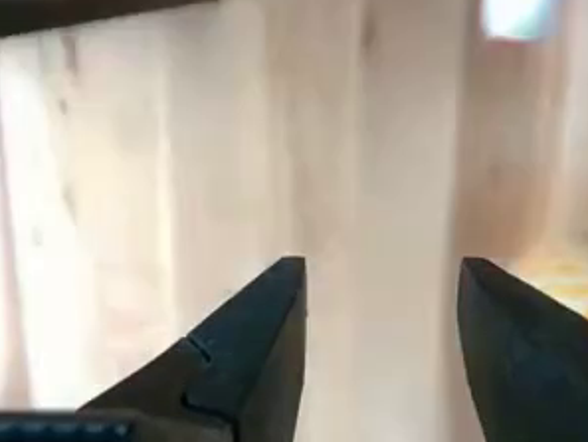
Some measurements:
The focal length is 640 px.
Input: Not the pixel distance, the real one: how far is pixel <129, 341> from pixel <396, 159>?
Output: Approximately 6.9 inches.
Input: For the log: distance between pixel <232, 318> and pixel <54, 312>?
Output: That's roughly 12.0 inches.
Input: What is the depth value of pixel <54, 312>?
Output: 14.1 inches or so.
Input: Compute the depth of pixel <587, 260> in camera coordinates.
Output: The depth is 10.8 inches.
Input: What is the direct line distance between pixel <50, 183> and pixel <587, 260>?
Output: roughly 10.3 inches
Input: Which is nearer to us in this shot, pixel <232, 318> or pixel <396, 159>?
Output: Pixel <232, 318> is nearer the lens.
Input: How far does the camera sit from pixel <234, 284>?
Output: I'd estimate 12.9 inches.
